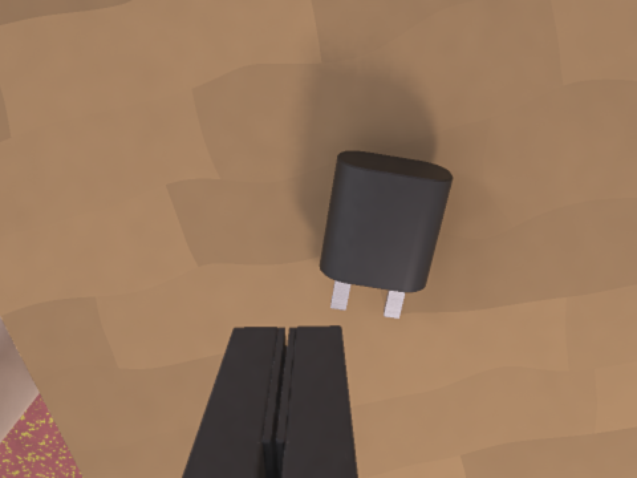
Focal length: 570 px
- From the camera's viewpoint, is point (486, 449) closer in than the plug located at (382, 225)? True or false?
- false
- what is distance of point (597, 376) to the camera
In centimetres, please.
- approximately 25.4 centimetres
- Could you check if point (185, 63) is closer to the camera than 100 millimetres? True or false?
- false
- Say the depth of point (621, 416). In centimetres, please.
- approximately 26.2 centimetres
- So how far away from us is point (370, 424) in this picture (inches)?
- approximately 10.7 inches
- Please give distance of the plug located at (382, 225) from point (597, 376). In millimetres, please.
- approximately 132 millimetres
